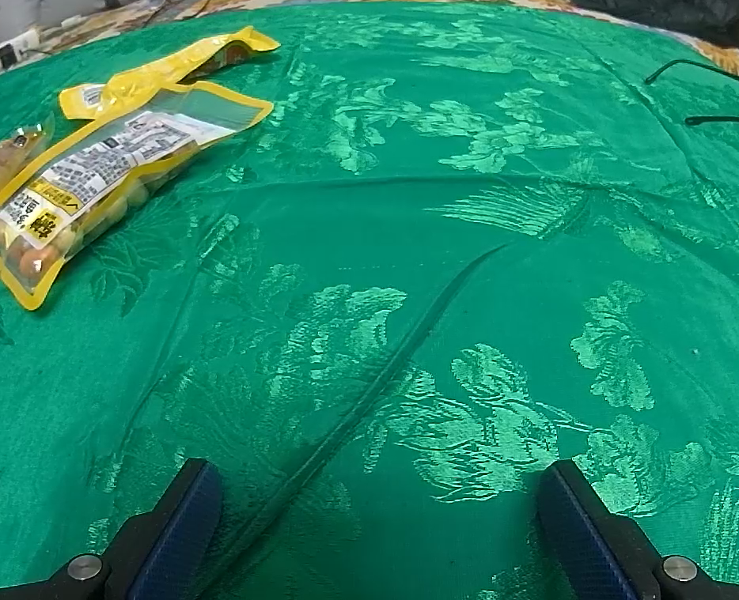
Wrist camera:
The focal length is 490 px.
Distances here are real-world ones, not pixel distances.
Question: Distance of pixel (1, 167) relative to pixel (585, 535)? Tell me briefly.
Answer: Around 12.6 inches, point to point.

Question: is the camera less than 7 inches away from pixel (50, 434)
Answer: Yep.

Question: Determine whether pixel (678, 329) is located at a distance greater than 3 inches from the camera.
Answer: Yep.

